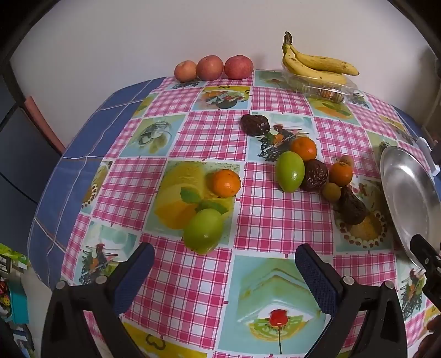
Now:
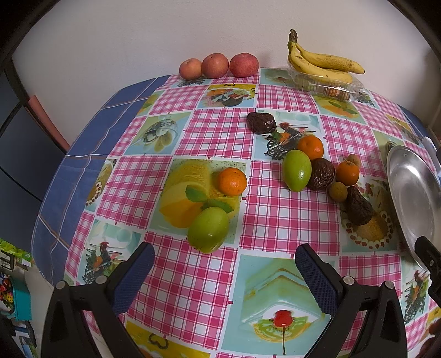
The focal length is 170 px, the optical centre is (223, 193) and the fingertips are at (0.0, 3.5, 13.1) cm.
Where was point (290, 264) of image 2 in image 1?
[285, 264]
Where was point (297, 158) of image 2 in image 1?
[291, 160]
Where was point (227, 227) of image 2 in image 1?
[222, 228]
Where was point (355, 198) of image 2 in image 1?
[349, 199]
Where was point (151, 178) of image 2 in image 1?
[146, 180]
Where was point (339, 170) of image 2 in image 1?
[332, 171]
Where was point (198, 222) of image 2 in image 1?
[193, 223]
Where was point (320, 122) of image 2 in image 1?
[314, 124]
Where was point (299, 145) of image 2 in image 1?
[292, 146]
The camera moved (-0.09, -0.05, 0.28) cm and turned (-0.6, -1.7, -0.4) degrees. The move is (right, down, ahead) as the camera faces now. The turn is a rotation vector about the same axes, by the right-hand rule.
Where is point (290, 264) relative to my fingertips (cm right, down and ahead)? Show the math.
Same point in image 1: (285, 264)
Lens distortion: too large to triangulate
Estimated depth ≈ 16.2 cm
Right of the camera ≈ 7.3 cm
Down from the camera ≈ 7.7 cm
From the fingertips = (right, down, depth) − fingertips = (7.3, 7.7, 16.2) − (0.0, 3.5, 13.1) = (7.3, 4.2, 3.1) cm
If I closed now, would that point be between the fingertips? no
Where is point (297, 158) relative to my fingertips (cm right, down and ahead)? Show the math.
Same point in image 1: (291, 160)
Lens distortion: small
With the camera's turn undone = (291, 160) rotated by (0.6, 1.7, 0.4) degrees = (297, 158)
Disparity in x = 297 − 297 = 0 px, too small to triangulate
Estimated depth ≈ 18.5 cm
Right of the camera ≈ 8.9 cm
Down from the camera ≈ -4.2 cm
From the fingertips = (right, down, depth) − fingertips = (8.9, -4.2, 18.5) − (0.0, 3.5, 13.1) = (8.9, -7.7, 5.4) cm
If I closed now, would that point be between the fingertips? no
